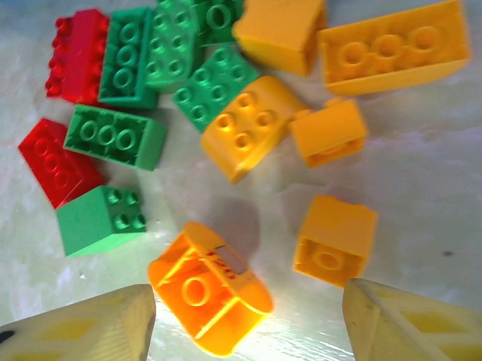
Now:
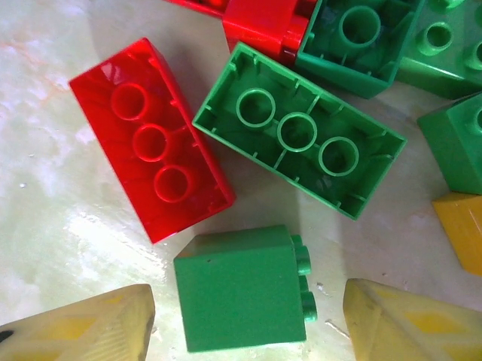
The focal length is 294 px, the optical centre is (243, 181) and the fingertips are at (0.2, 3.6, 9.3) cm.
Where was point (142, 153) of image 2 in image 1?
[47, 168]
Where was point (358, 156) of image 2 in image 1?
[134, 136]
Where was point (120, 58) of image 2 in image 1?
[35, 129]
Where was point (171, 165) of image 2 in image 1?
[58, 170]
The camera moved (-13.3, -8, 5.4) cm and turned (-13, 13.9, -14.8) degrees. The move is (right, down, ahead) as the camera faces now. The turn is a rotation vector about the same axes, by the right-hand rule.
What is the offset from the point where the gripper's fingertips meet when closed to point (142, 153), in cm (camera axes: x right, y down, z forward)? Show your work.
Same point in image 1: (47, 168)
Lens distortion: small
With the camera's turn undone = (47, 168) rotated by (13, -13.9, 14.8) degrees = (-74, 10)
Disparity in x = -74 - 142 = -216 px
Pixels from centre = -74 - 243 = -317 px
Depth = (focal length × move right - pixels from centre × move ahead) / disparity = (294 × (-13.3) - (-317) × 5.4) / (-216) = (-3910.2 - (-1711.8)) / (-216) = -2198.4 / (-216) = 10.2 cm
Right of the camera = (x - centre x) × depth / focal length = (142 - 243) × 10.2 / 294 = -3.5 cm
Down from the camera = (y - centre y) × depth / focal length = (153 - 181) × 10.2 / 294 = -1.0 cm
Offset = (right, down, depth) - fingertips = (-3.5, -1.0, 10.2) - (0.2, 3.6, 9.3) = (-3.7, -4.6, 0.9) cm
Would closing now pinch that exact spot? no
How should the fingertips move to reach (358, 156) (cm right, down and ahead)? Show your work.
Same point in image 1: (134, 136)
Lens distortion: small
With the camera's turn undone = (134, 136) rotated by (13, -13.9, 14.8) degrees = (59, 9)
Disparity in x = 59 - 358 = -299 px
Pixels from centre = 59 - 243 = -184 px
Depth = (focal length × move right - pixels from centre × move ahead) / disparity = (294 × (-13.3) - (-184) × 5.4) / (-299) = (-3910.2 - (-993.6)) / (-299) = -2916.6 / (-299) = 9.8 cm
Right of the camera = (x - centre x) × depth / focal length = (358 - 243) × 9.8 / 294 = 3.8 cm
Down from the camera = (y - centre y) × depth / focal length = (156 - 181) × 9.8 / 294 = -0.8 cm
Offset = (right, down, depth) - fingertips = (3.8, -0.8, 9.8) - (0.2, 3.6, 9.3) = (3.6, -4.4, 0.5) cm
Would closing now pinch that exact spot? no
